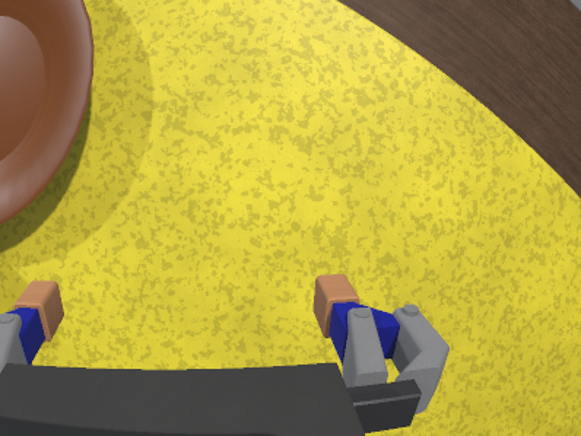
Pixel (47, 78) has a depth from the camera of 0.21 metres.
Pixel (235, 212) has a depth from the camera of 0.23 metres.
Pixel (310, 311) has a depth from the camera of 0.24 metres.
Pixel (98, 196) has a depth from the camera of 0.23 metres.
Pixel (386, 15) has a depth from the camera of 1.15 metres.
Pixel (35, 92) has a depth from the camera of 0.21 metres.
